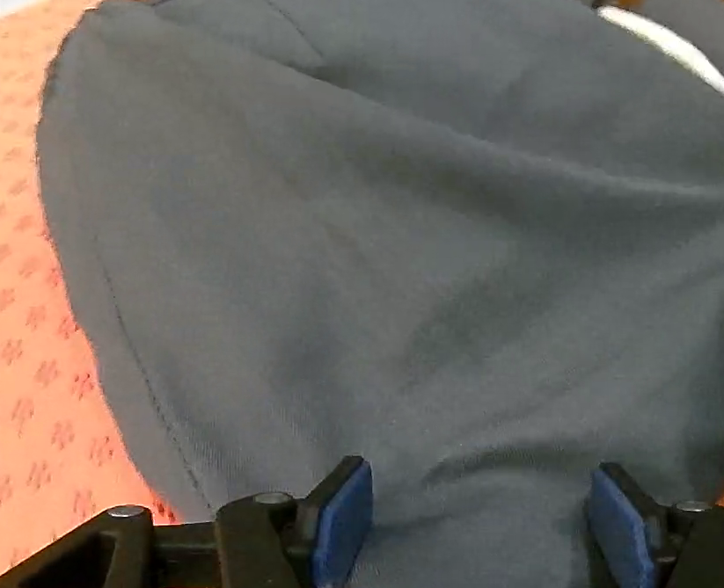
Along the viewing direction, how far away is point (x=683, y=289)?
20.0 cm or so.

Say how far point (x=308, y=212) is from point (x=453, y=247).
4.8 cm

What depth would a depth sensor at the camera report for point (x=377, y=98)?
Depth: 23.2 cm.

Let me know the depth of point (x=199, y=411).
About 17.9 cm from the camera.

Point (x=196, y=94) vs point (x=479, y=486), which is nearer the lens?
It's point (x=479, y=486).

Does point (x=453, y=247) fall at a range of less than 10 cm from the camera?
No

